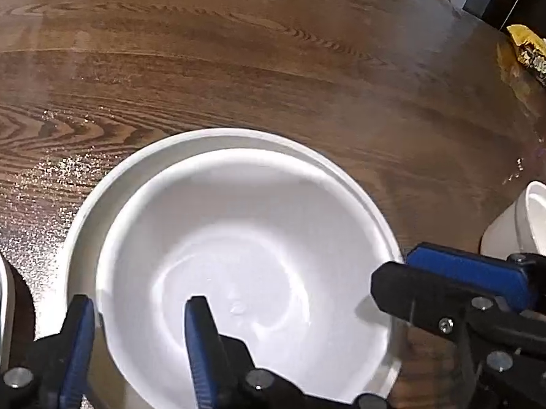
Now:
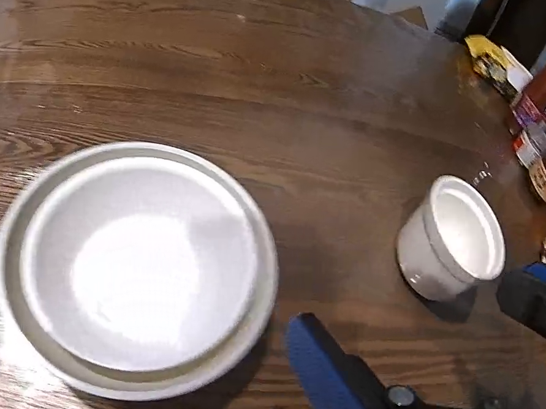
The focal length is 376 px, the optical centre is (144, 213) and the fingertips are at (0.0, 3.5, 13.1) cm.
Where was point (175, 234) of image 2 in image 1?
[284, 245]
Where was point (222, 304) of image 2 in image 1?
[350, 339]
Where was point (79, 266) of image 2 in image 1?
[162, 285]
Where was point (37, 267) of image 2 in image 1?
[113, 288]
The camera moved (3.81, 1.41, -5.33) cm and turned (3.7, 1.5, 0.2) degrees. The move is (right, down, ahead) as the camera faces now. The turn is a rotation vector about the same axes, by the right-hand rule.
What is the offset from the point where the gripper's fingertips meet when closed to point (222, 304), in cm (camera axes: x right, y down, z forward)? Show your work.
Match in image 1: (350, 339)
Lens distortion: too large to triangulate
Depth by eye ≈ 18.0 cm
Right of the camera ≈ 3.9 cm
Down from the camera ≈ 4.5 cm
Offset = (right, down, depth) - fingertips = (3.9, 4.5, 18.0) - (0.0, 3.5, 13.1) = (3.9, 1.0, 4.9) cm
Between the fingers? no
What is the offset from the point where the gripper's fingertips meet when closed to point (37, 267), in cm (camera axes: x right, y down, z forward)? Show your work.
Match in image 1: (113, 288)
Lens distortion: small
Without the rotation = (113, 288) rotated by (-3.7, -1.5, -0.2) degrees = (103, 314)
Parallax in x = 103 - 37 = 66 px
Pixels from centre = 103 - 144 = -41 px
Depth = (focal length * move right - pixels from centre * move ahead) / parallax = (376 * 3.81 - (-41) * (-5.33)) / 66 = (1432.56 - 218.53) / 66 = 1214.03 / 66 = 18.4 cm
Right of the camera ≈ -5.4 cm
Down from the camera ≈ 2.8 cm
Offset = (right, down, depth) - fingertips = (-5.4, 2.8, 18.4) - (0.0, 3.5, 13.1) = (-5.4, -0.7, 5.3) cm
Between the fingers? no
